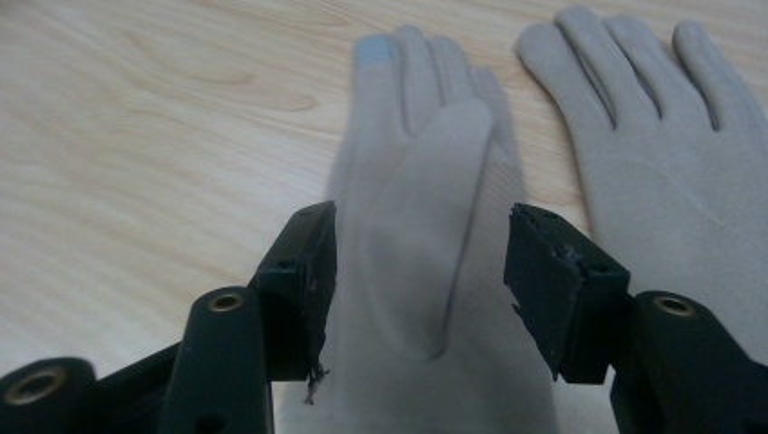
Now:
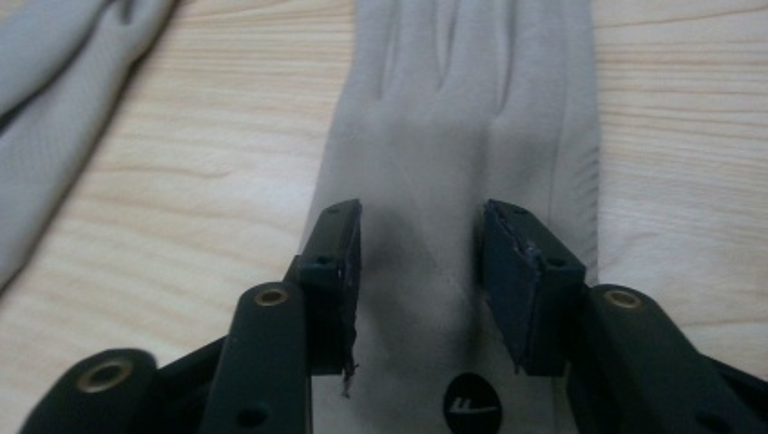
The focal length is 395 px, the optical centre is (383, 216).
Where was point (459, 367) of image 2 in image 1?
moved
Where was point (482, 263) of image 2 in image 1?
on the gripper
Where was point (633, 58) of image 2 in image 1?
hidden
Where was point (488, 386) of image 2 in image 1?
moved
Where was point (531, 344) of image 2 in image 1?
on the gripper
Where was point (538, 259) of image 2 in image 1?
on the gripper
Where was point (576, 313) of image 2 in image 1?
on the gripper
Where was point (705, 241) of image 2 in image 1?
out of view
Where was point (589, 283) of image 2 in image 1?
on the gripper
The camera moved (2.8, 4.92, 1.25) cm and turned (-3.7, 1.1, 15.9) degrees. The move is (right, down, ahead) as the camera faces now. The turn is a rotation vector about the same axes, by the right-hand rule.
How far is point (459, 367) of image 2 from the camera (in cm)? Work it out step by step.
Same point in image 1: it moved, so can't triangulate
Estimated depth ~ 8.6 cm
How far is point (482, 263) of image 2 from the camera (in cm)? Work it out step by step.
Same point in image 1: it moves with the camera, so can't triangulate
Estimated depth ~ 9.5 cm
